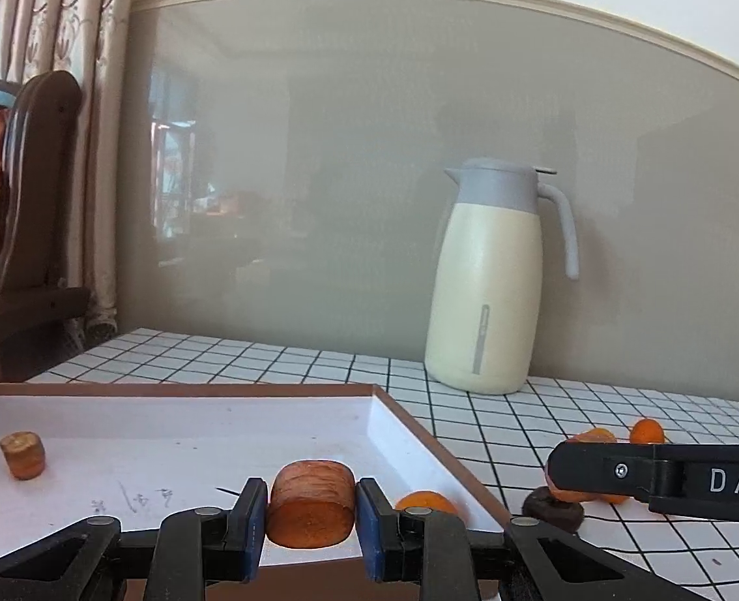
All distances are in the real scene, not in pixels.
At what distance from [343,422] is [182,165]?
0.485 m

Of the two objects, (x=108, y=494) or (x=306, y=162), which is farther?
(x=306, y=162)

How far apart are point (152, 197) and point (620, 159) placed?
692 millimetres

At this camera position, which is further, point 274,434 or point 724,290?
point 724,290

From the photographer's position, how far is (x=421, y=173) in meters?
0.651

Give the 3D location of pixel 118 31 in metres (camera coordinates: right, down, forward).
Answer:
(-0.364, -0.434, 0.599)

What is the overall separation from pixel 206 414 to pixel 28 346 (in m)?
0.362

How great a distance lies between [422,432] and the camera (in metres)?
0.326

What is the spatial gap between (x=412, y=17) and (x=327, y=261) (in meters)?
0.384

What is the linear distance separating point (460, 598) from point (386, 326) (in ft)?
2.010

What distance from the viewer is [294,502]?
120 millimetres

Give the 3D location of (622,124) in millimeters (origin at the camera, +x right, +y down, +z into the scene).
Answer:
(375, -269, 618)

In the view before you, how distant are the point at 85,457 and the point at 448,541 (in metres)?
0.304

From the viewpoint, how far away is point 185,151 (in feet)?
2.186

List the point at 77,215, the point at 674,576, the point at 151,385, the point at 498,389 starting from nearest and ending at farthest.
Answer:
the point at 674,576
the point at 151,385
the point at 498,389
the point at 77,215

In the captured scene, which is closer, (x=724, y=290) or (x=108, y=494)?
(x=108, y=494)

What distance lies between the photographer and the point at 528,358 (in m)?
0.564

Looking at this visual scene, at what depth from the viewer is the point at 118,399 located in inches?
12.75

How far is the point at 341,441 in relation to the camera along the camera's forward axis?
1.246 ft

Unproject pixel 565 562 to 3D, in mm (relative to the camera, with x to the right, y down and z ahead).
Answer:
(40, 48, 79)

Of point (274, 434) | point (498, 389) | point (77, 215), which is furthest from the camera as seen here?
point (77, 215)

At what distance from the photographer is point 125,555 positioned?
0.077 metres

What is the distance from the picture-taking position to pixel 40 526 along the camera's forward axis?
207 millimetres
